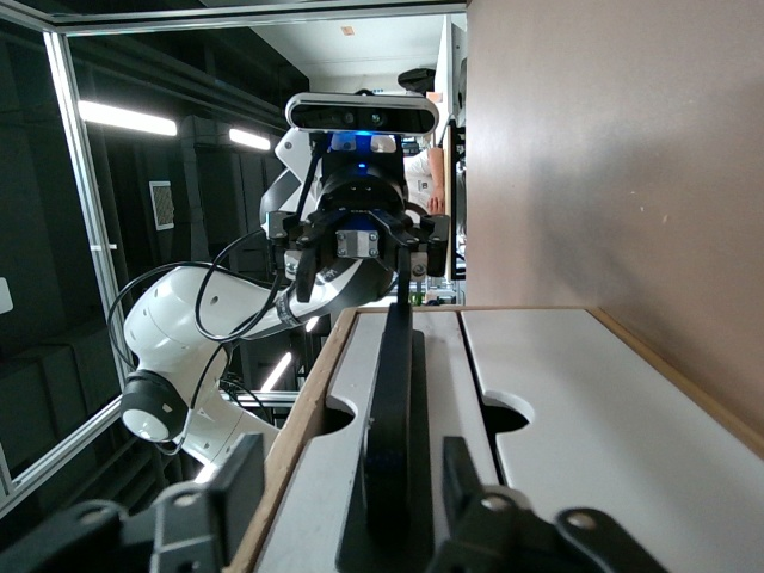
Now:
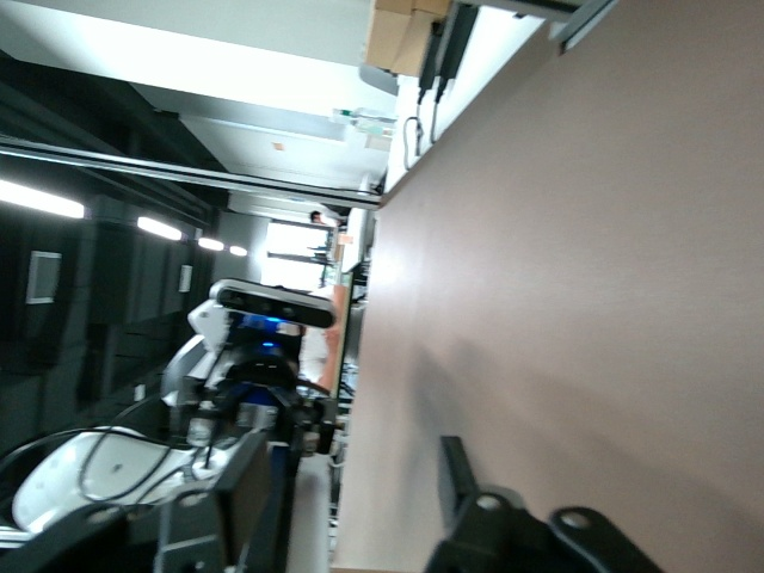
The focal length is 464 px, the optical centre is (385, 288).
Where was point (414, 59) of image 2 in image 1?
out of view
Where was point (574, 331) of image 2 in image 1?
out of view
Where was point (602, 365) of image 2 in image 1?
out of view
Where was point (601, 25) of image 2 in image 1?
out of view
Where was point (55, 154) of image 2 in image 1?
[121, 24]
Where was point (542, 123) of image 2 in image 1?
out of view
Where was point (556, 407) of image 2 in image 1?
out of view
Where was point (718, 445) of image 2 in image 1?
out of view
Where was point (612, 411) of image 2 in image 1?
out of view
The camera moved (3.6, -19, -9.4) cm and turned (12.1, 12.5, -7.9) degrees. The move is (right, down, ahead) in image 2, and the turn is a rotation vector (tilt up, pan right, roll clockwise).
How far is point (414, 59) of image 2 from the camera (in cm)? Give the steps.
Same point in image 1: out of view, so can't triangulate
Depth by eye ~ 93.9 cm
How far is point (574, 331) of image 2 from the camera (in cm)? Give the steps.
Same point in image 1: out of view, so can't triangulate
Depth by eye ~ 27.0 cm
